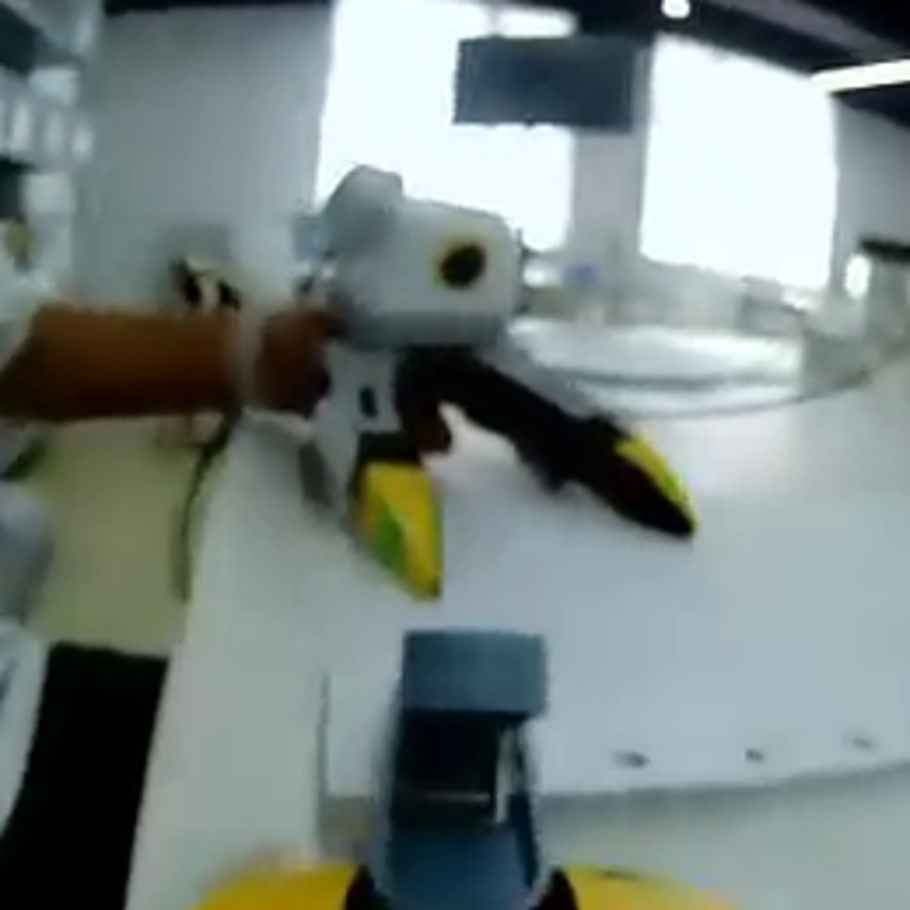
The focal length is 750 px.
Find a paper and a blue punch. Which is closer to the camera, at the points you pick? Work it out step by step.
Paper: pixel (841, 635), depth ~ 21.8 cm
Blue punch: pixel (460, 880), depth ~ 10.3 cm
Compare the depths: 10.3 < 21.8
Closer: blue punch
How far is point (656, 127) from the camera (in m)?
4.329
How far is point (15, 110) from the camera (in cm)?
216.4
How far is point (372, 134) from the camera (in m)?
4.125
